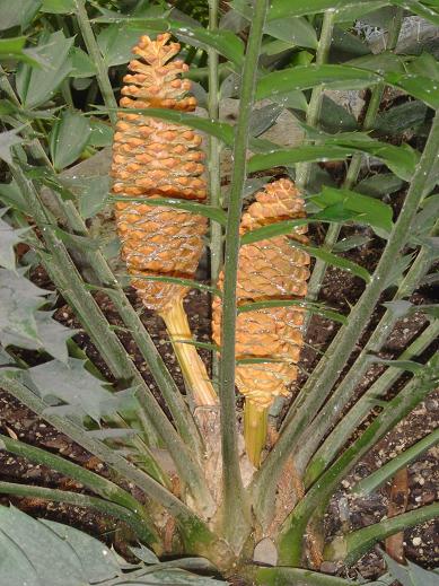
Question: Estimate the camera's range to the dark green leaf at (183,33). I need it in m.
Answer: 1.22 m

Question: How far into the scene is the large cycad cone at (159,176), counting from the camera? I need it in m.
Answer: 1.55 m

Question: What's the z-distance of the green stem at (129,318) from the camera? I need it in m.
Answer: 1.57 m

